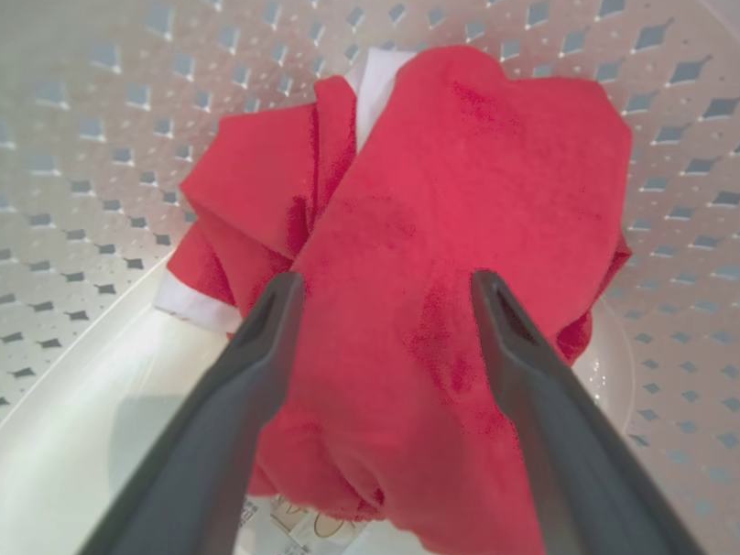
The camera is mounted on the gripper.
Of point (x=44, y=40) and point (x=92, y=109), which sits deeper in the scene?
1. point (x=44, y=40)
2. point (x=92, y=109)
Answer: 2
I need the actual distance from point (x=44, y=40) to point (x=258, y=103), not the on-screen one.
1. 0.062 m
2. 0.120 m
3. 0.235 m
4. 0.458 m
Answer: 1
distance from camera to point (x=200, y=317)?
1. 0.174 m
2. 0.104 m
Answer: 1
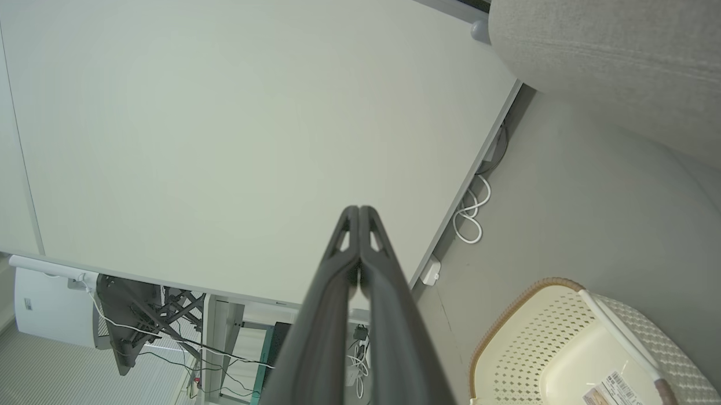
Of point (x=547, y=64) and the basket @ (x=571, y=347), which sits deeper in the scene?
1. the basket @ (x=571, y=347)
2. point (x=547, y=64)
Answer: 1
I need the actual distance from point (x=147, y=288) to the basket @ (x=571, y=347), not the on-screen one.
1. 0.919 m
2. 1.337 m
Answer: 2
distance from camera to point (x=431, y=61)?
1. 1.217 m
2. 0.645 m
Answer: 2
